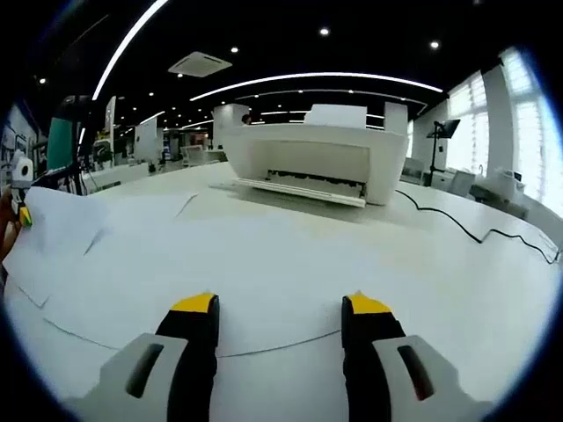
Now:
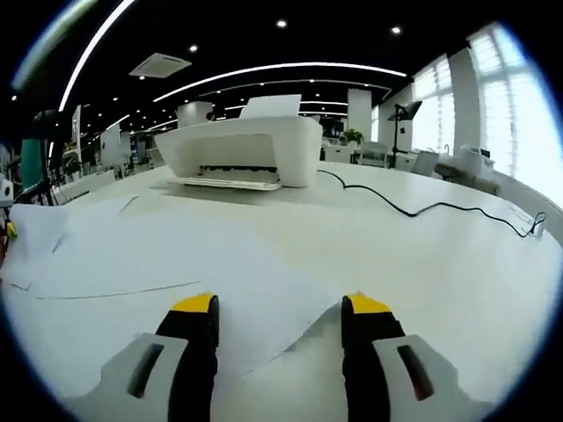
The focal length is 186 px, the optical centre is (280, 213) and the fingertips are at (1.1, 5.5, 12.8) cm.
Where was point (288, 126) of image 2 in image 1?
[386, 140]
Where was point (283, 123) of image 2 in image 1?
[378, 137]
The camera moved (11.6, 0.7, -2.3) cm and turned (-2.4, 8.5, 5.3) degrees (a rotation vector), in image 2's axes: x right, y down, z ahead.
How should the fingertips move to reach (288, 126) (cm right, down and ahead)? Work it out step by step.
Match in image 1: (386, 140)
Lens distortion: too large to triangulate
Estimated depth ≈ 29.3 cm
Right of the camera ≈ 1.5 cm
Down from the camera ≈ -15.0 cm
Offset = (right, down, depth) - fingertips = (1.5, -15.0, 29.3) - (1.1, 5.5, 12.8) = (0.4, -20.5, 16.5) cm
Between the fingers? no
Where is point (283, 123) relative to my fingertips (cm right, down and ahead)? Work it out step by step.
Match in image 1: (378, 137)
Lens distortion: too large to triangulate
Estimated depth ≈ 29.3 cm
Right of the camera ≈ 0.6 cm
Down from the camera ≈ -15.5 cm
Offset = (right, down, depth) - fingertips = (0.6, -15.5, 29.3) - (1.1, 5.5, 12.8) = (-0.5, -21.0, 16.5) cm
Between the fingers? no
